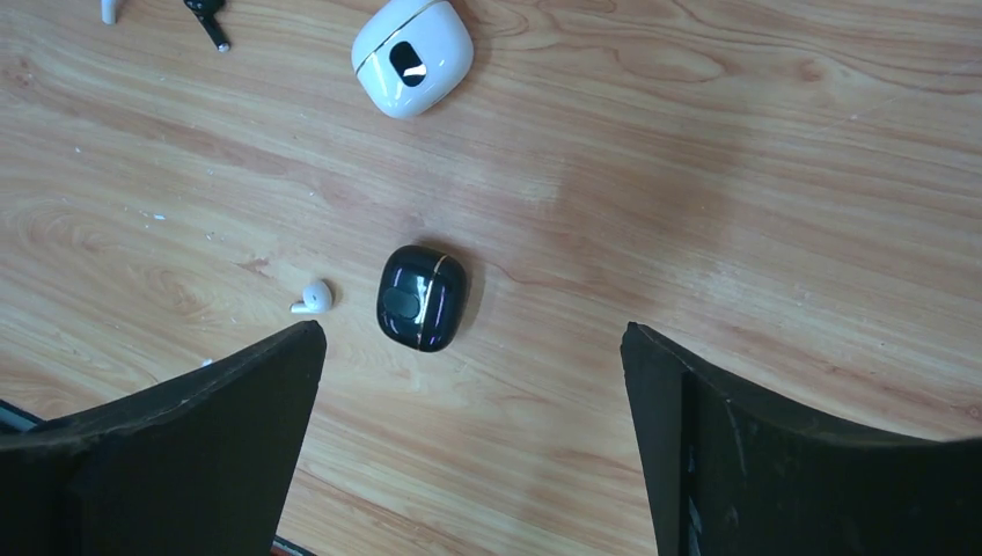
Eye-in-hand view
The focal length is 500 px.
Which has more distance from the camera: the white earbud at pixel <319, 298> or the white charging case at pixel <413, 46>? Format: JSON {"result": "white earbud"}
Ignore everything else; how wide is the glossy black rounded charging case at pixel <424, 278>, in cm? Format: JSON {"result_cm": 4.4}
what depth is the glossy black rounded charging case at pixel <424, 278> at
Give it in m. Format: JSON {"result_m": 0.241}
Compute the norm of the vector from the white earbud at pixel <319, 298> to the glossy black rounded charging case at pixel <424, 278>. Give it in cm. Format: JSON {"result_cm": 7.5}
